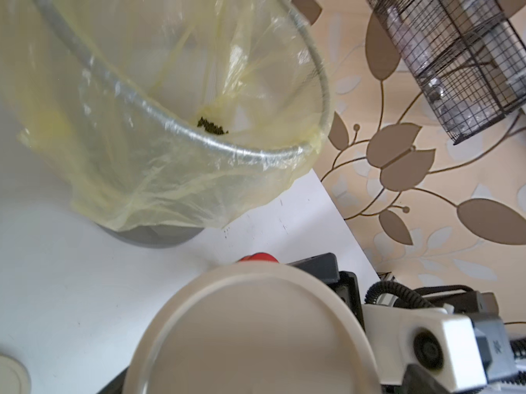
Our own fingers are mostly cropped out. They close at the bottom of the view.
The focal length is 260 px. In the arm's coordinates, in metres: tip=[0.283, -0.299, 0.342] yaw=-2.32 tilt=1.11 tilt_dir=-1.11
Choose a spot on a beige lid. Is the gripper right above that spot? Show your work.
Beige lid: at (249, 369)
Going straight down, the gripper lands at: (128, 389)
Error right in the image ≈ -0.017 m (as if seen from straight overhead; perspective puts the point's pixel right of the landing spot)
Error up in the image ≈ 0.002 m
Image right, in the arm's axes = (cos(yaw), sin(yaw)) = (cos(-2.32), sin(-2.32)) = (-0.681, -0.732)
Image up, in the arm's axes = (-sin(yaw), cos(yaw)) = (0.732, -0.681)
Move = error right × image right + error up × image up = -0.017 × (-0.681, -0.732) + 0.002 × (0.732, -0.681) = (0.013, 0.011) m
New position = tip + move = (0.283, -0.299) + (0.013, 0.011) = (0.296, -0.288) m
Length of the move = √(0.013² + 0.011²) = 0.017 m
Lined up (within 0.02 m)? 0.017 < 0.02, so yes
